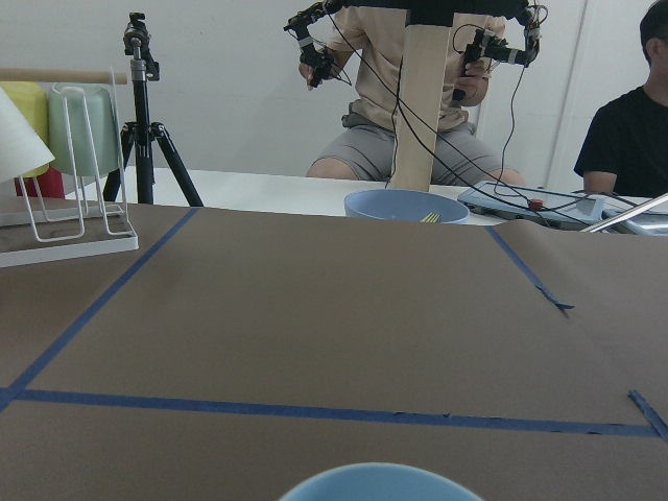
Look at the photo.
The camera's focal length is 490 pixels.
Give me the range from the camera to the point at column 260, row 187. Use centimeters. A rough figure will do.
121
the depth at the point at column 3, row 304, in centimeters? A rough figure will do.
39
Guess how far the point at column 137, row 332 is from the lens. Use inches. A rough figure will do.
14
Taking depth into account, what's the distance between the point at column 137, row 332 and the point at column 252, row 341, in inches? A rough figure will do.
3
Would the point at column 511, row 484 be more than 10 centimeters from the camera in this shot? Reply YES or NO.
YES.
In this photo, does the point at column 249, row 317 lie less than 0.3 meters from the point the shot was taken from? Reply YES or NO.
NO.
